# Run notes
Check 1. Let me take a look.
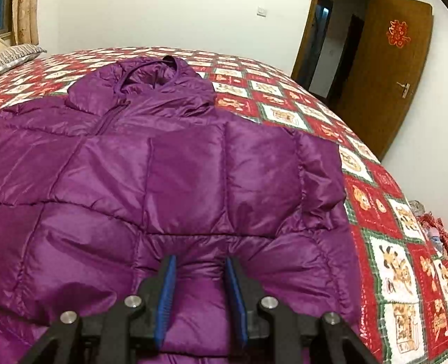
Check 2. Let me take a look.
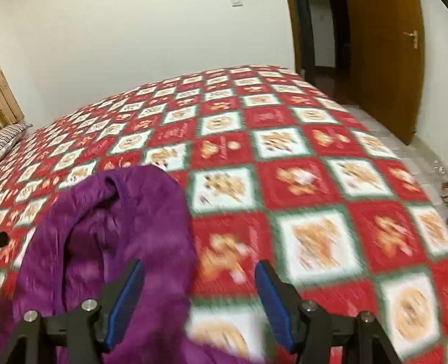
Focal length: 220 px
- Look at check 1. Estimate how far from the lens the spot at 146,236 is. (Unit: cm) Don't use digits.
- Ten centimetres
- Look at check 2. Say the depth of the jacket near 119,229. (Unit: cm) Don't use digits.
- Twenty centimetres
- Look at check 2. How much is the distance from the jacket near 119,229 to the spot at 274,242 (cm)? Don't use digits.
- Sixteen centimetres
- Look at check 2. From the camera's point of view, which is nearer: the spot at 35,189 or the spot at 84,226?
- The spot at 84,226
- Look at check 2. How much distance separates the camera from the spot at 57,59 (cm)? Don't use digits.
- One hundred seventeen centimetres
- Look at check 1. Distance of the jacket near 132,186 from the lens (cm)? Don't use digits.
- Twelve centimetres
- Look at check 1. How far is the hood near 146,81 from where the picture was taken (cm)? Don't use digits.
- Thirty centimetres
